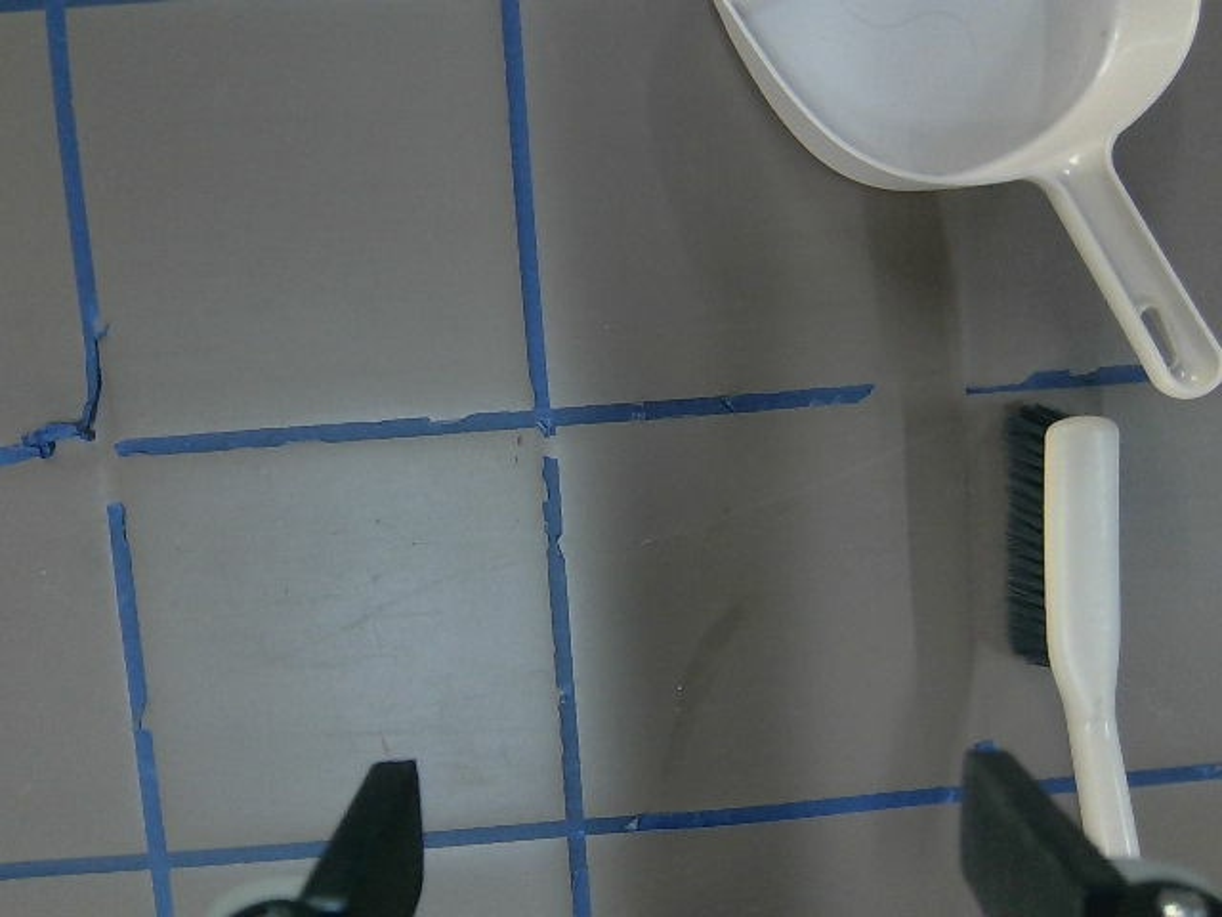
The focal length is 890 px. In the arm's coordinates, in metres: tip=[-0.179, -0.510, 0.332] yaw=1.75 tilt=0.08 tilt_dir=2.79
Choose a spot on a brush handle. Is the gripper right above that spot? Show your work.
Brush handle: pixel (1079, 444)
Going straight down, the gripper lands at: (620, 535)
Gap right in the image ~ 0.234 m
Gap up in the image ~ 0.047 m
Image right, in the arm's axes = (cos(yaw), sin(yaw)) = (cos(1.75), sin(1.75)) = (-0.178, 0.984)
Image up, in the arm's axes = (-sin(yaw), cos(yaw)) = (-0.984, -0.178)
Move = gap right * image right + gap up * image up = 0.234 * (-0.178, 0.984) + 0.047 * (-0.984, -0.178) = (-0.088, 0.222) m
Target = tip + move = (-0.179, -0.510) + (-0.088, 0.222) = (-0.267, -0.288) m
Length of the move = sqrt((-0.088)**2 + 0.222**2) = 0.239 m
Lined up (within 0.02 m)? 0.239 >= 0.02, so no
